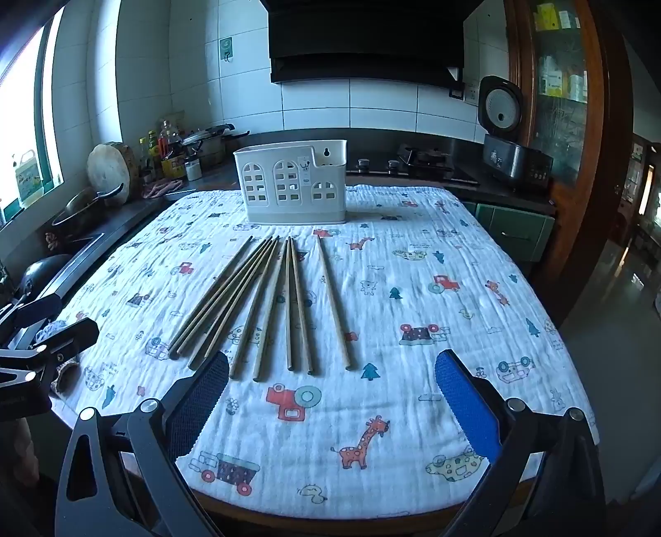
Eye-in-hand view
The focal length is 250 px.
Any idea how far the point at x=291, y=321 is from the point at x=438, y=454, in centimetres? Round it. 19 centimeters.
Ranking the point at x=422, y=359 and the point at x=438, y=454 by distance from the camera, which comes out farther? The point at x=422, y=359.
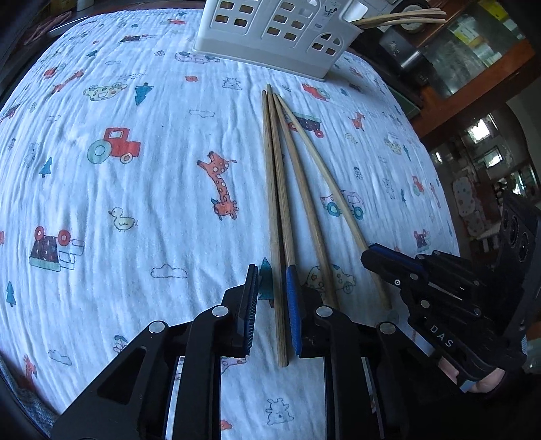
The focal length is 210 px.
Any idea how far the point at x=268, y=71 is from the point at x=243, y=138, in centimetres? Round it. 13 centimeters.
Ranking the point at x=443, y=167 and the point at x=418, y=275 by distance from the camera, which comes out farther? The point at x=443, y=167.
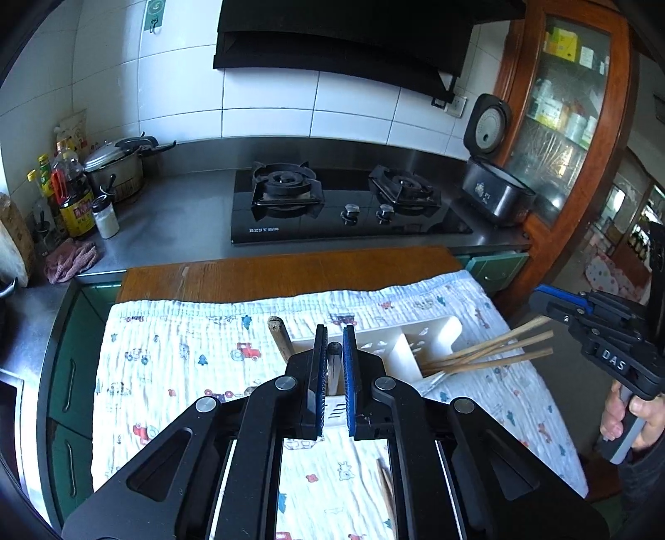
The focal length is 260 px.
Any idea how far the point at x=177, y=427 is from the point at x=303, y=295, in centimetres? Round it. 40 centimeters.
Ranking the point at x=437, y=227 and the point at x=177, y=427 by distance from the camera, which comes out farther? The point at x=437, y=227.
